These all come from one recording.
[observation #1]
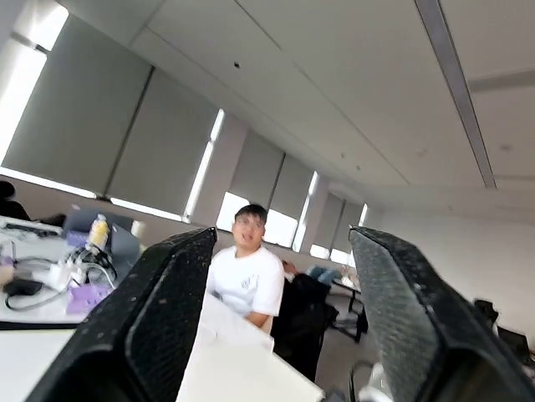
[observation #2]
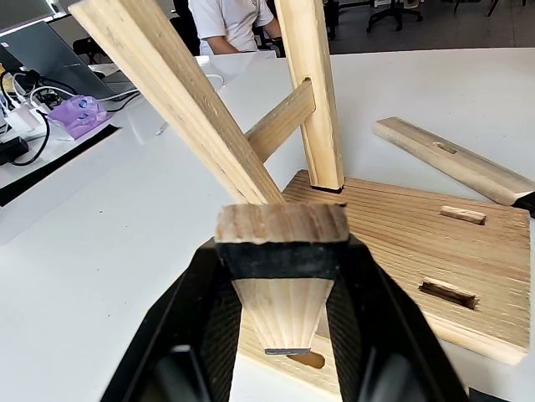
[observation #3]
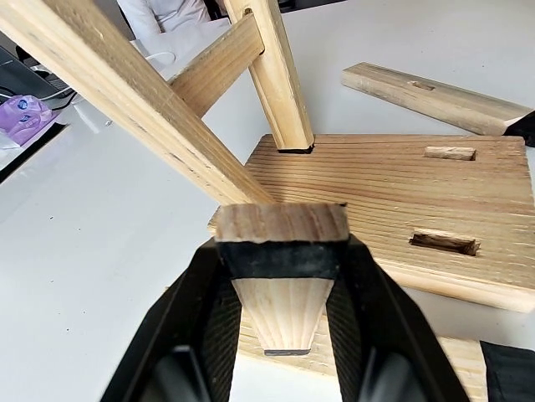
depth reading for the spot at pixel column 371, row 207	19.3 cm
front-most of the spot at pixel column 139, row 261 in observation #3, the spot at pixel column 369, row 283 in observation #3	the spot at pixel column 369, row 283 in observation #3
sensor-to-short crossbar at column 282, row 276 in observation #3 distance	7.2 cm
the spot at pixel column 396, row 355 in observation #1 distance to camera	6.5 cm
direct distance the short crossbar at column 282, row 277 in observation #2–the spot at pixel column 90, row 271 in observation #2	33.8 cm
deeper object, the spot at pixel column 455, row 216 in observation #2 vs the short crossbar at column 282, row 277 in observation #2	the spot at pixel column 455, row 216 in observation #2
